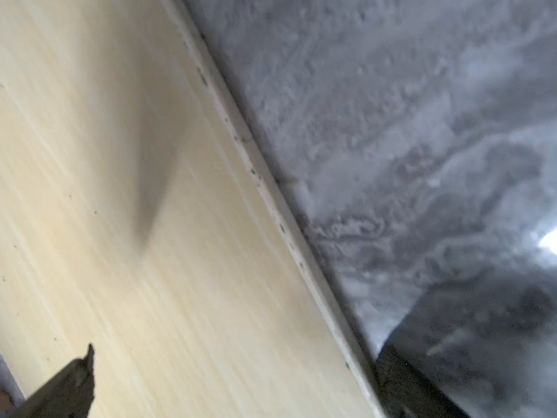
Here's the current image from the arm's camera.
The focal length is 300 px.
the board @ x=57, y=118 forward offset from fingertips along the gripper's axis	66 mm
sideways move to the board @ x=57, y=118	Left: 79 mm
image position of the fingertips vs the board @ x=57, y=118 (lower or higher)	Lower
